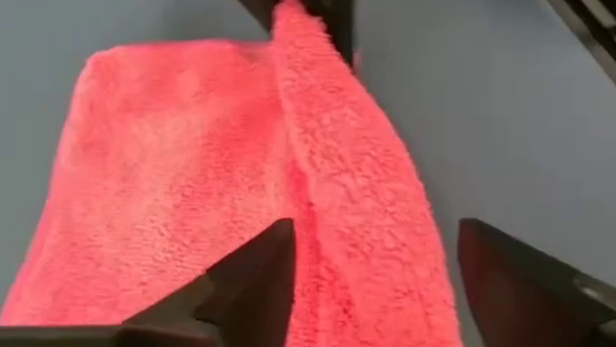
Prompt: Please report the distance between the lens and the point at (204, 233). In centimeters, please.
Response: Roughly 17.4 cm

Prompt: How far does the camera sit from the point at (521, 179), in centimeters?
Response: Roughly 16.0 cm

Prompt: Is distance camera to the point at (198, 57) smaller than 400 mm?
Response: Yes

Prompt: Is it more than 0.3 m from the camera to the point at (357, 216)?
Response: No

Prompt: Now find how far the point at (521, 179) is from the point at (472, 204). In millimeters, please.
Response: Roughly 21 mm

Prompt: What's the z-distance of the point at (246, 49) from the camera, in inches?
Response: Roughly 7.9 in

